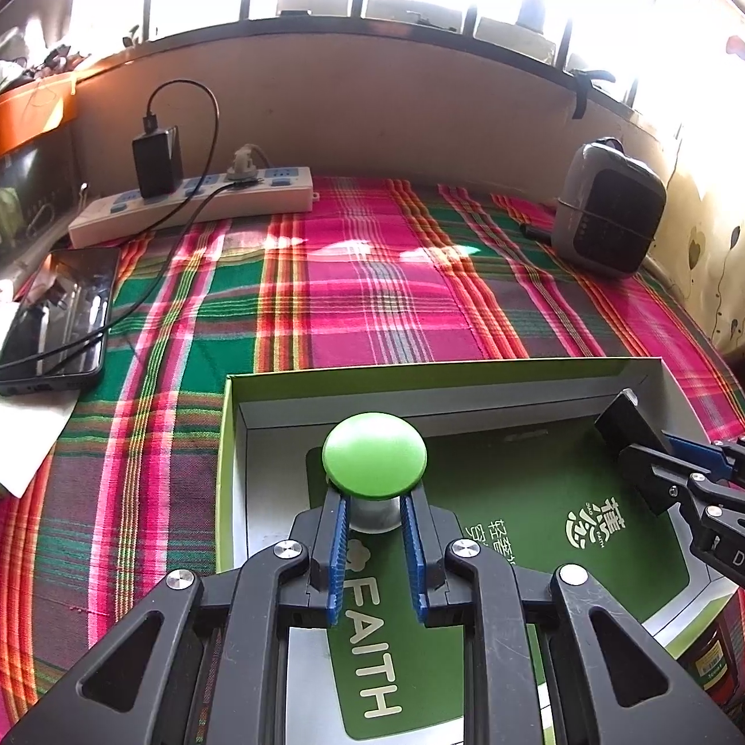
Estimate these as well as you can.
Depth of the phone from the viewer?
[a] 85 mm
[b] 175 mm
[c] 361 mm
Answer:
b
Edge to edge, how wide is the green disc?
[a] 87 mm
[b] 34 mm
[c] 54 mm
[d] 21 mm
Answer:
b
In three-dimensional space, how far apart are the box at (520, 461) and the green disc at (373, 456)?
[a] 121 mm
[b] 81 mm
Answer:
b
